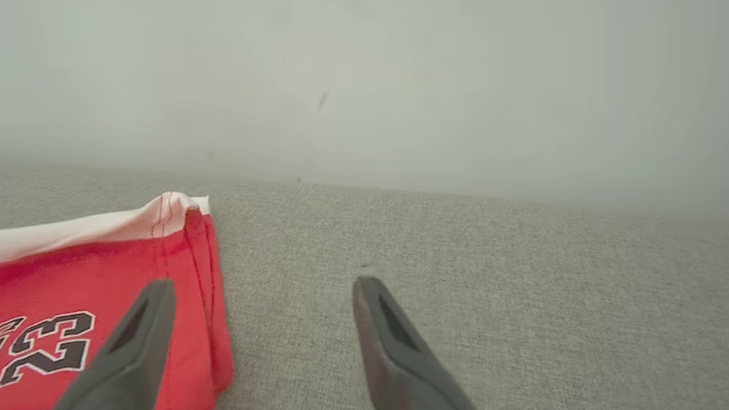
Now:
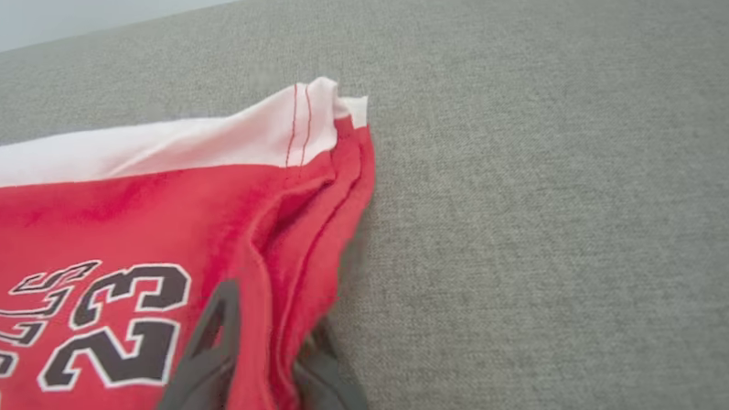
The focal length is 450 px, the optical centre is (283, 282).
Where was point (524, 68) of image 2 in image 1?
out of view
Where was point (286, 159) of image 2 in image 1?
moved
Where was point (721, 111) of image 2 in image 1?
out of view
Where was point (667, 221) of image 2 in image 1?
out of view
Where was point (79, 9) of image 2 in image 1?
[235, 117]
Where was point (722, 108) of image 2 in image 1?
out of view
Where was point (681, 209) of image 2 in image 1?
out of view
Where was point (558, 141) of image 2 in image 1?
out of view
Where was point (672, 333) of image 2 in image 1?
out of view
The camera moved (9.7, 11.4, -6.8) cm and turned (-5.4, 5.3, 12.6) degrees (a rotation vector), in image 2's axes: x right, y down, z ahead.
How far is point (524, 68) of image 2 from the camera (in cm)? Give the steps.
Same point in image 1: out of view, so can't triangulate
Depth by eye ≈ 18.3 cm
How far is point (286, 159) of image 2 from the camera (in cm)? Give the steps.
Same point in image 1: it moved, so can't triangulate
Depth by eye ≈ 14.8 cm
